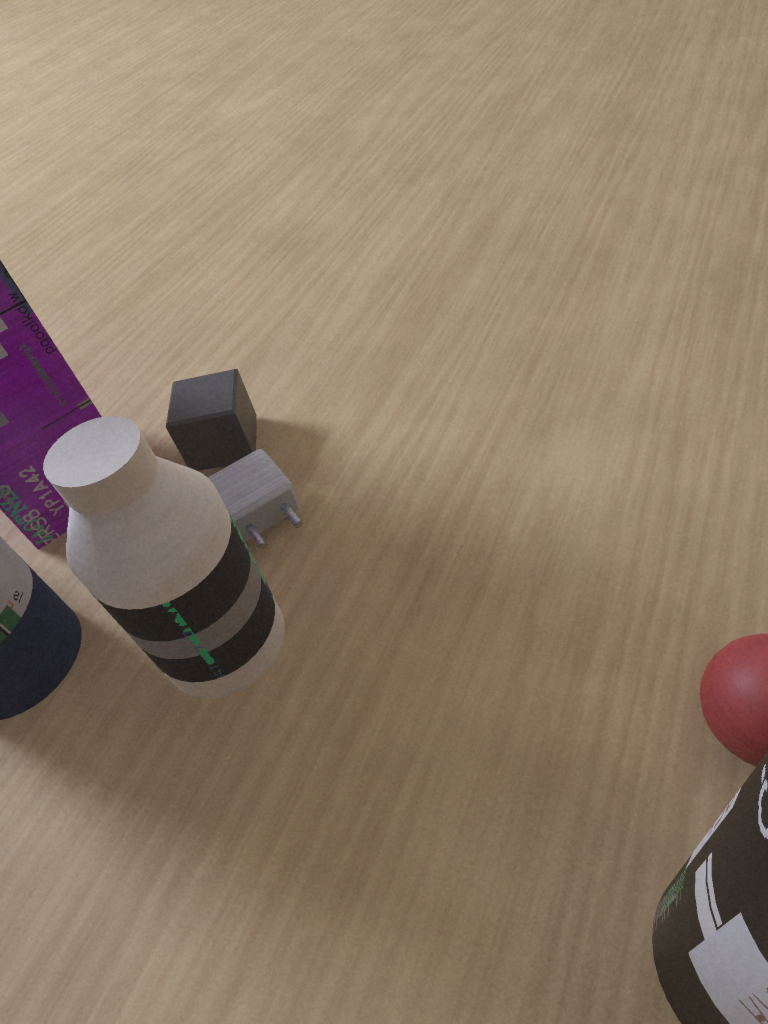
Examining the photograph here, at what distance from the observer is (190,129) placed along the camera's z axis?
70.1 cm

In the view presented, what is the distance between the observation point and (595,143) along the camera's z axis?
530mm

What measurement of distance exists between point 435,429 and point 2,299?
0.666ft

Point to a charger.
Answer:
(257, 495)

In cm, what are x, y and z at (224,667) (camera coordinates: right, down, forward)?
(-6.1, 6.0, 25.7)

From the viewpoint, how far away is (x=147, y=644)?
0.241m

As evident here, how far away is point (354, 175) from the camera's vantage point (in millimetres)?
565

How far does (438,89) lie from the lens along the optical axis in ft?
2.160

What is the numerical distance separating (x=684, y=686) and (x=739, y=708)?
0.042 meters

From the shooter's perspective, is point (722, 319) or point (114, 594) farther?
point (722, 319)

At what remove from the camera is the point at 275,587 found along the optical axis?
303 millimetres

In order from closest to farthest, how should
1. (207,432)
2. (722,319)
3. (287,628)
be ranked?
(287,628) < (207,432) < (722,319)

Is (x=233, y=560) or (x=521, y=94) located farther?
(x=521, y=94)

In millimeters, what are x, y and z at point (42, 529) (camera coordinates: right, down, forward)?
(-172, 9, 337)

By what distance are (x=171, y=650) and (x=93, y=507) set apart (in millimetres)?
67

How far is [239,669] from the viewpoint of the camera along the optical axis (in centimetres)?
26.3

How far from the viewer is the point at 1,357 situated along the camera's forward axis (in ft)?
0.927

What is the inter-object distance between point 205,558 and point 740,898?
16.8cm
